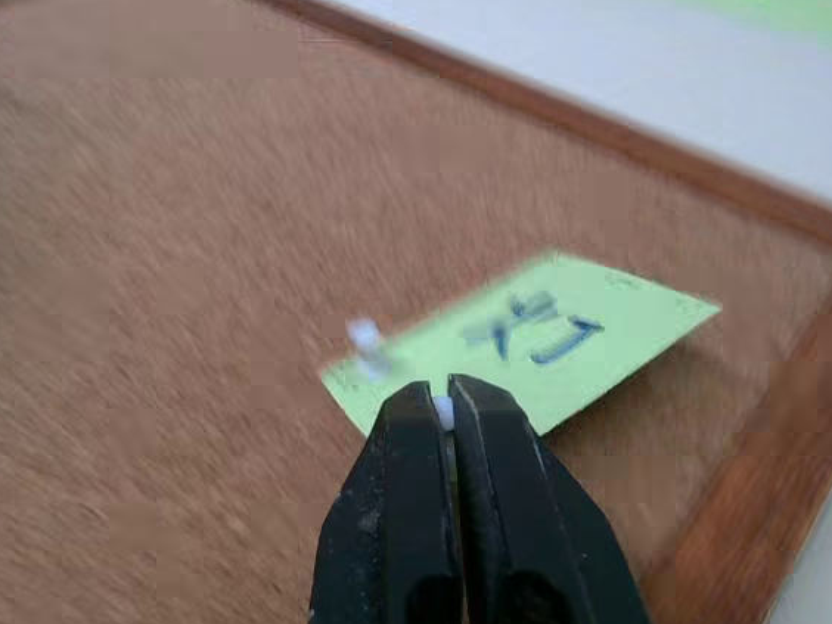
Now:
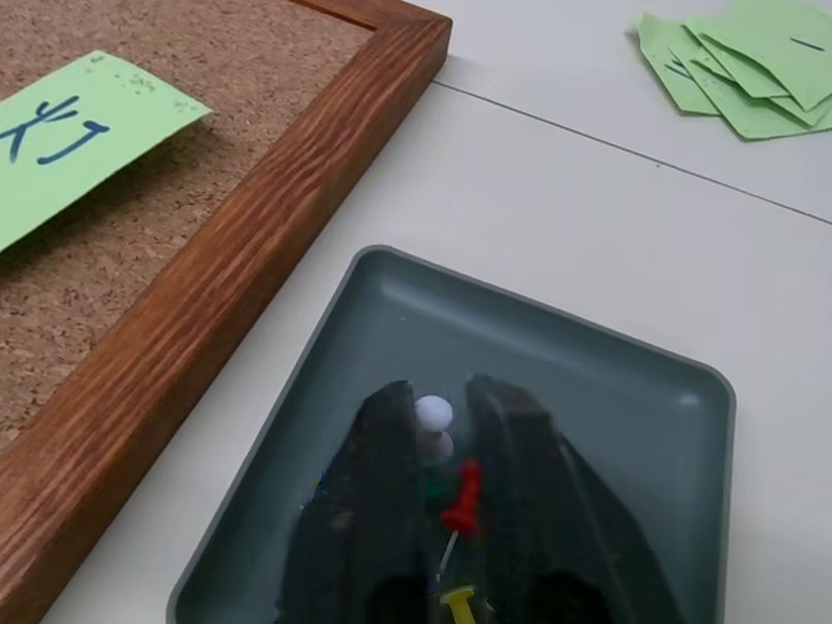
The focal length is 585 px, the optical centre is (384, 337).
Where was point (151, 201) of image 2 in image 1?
[639, 435]
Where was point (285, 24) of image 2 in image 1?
[740, 234]
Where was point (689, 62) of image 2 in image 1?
out of view
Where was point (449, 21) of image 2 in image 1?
out of view
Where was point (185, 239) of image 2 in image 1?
[688, 494]
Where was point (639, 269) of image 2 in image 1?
out of view
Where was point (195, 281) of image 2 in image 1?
[722, 561]
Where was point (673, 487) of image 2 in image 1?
out of view
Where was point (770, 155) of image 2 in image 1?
out of view
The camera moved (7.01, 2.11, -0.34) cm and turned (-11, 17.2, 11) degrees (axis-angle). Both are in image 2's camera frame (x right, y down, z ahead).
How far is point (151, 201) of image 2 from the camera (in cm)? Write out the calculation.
In image 1: (639, 435)
Lens distortion: small
Corrected for the turn = (639, 435) rotated by (11, -17.2, -11) degrees = (451, 288)
Disparity in x = 451 - 151 = 300 px
Pixels from centre = 451 - 384 = 67 px
Depth = (focal length * move right - pixels from centre * move ahead) / disparity = (585 * 7.01 - 67 * (-0.34)) / 300 = (4100.85 - (-22.78)) / 300 = 4123.63 / 300 = 13.7 cm
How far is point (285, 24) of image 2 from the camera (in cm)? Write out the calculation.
In image 1: (740, 234)
Lens distortion: small
Corrected for the turn = (740, 234) rotated by (11, -17.2, -11) degrees = (511, 85)
Disparity in x = 511 - 285 = 226 px
Pixels from centre = 511 - 384 = 127 px
Depth = (focal length * move right - pixels from centre * move ahead) / disparity = (585 * 7.01 - 127 * (-0.34)) / 226 = (4100.85 - (-43.18)) / 226 = 4144.03 / 226 = 18.3 cm
